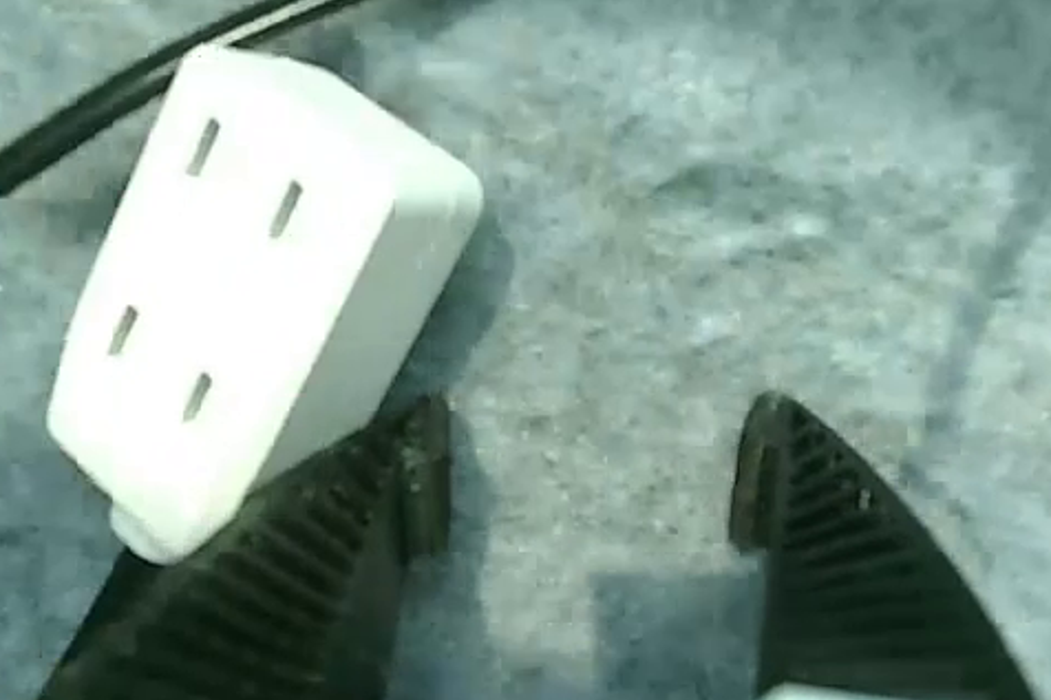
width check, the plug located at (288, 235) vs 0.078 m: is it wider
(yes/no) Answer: no
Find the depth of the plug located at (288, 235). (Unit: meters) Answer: Roughly 0.095 m.
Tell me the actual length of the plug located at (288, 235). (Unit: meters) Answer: Estimated 0.054 m.
